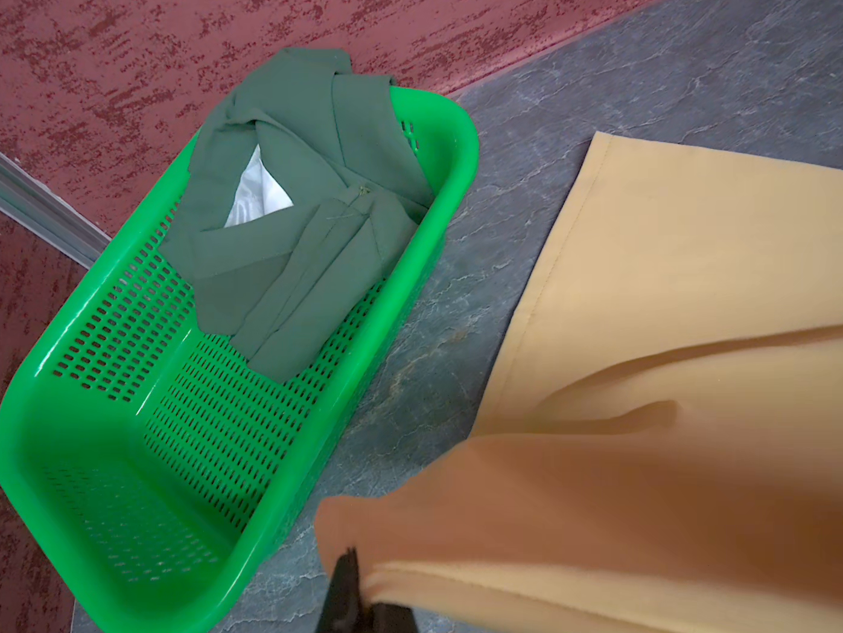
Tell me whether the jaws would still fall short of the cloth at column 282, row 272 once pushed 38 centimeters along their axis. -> Nope.
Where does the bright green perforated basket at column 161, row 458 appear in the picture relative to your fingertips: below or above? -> The bright green perforated basket at column 161, row 458 appears above the fingertips in the picture.
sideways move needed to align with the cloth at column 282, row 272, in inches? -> Looks like 2.5 inches left.
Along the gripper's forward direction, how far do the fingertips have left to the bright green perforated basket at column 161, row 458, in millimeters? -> The bright green perforated basket at column 161, row 458: 219 millimeters.
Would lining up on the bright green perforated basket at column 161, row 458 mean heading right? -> Nope.
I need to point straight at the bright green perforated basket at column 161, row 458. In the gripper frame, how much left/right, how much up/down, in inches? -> You'd move 7.1 inches left and 6.4 inches down.
